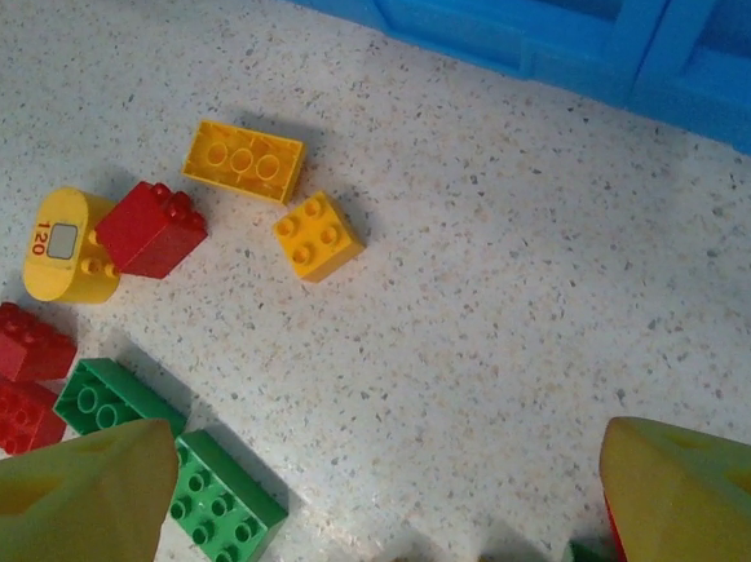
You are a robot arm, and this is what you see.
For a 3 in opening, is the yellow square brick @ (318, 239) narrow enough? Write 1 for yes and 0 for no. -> 1
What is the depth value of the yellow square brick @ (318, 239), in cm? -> Roughly 23.3 cm from the viewpoint.
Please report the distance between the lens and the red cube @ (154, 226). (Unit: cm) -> Roughly 25.2 cm from the viewpoint.
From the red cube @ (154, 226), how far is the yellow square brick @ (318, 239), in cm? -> They're about 8.7 cm apart.
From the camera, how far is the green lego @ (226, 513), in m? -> Looks like 0.226 m.
